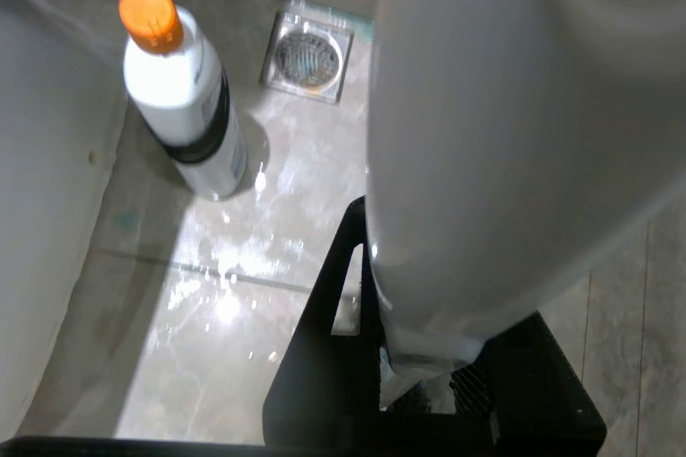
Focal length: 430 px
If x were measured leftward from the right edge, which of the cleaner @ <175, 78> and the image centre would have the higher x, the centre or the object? The object.
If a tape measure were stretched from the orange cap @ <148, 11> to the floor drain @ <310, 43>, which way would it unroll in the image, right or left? Right.
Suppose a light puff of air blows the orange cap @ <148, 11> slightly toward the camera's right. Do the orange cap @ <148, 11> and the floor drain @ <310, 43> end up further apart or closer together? Closer together.
